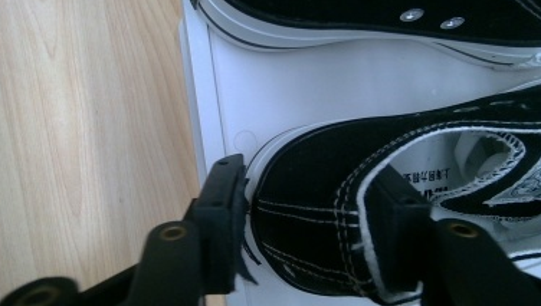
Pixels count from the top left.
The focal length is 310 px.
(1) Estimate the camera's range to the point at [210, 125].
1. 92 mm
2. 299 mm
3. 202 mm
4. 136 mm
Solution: 4.
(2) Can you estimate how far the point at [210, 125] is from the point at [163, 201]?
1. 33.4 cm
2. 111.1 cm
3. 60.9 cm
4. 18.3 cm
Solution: 4.
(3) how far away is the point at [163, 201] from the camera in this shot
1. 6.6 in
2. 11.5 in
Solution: 2.
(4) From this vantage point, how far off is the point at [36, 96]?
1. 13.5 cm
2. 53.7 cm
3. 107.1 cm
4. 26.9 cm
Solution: 4.
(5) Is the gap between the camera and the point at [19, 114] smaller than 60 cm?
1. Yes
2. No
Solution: 1.
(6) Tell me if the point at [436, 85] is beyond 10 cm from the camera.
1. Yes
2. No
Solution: 1.
